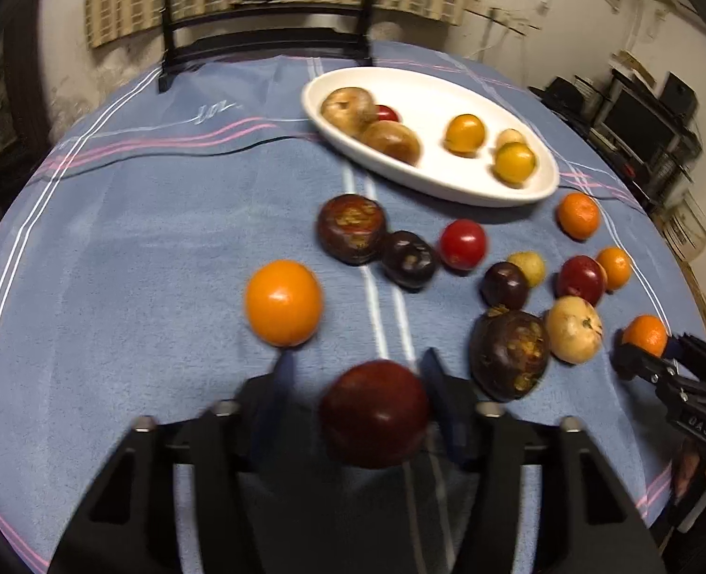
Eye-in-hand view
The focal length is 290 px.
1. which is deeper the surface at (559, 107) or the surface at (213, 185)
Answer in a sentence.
The surface at (559, 107) lies farther out.
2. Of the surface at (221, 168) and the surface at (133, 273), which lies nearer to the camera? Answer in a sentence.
I'd say the surface at (133, 273).
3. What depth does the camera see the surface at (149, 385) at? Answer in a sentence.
It's about 10 cm away.
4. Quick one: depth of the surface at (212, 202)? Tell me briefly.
Close to 17 cm.
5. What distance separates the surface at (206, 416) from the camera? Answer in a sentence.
The camera is 7 cm from the surface at (206, 416).
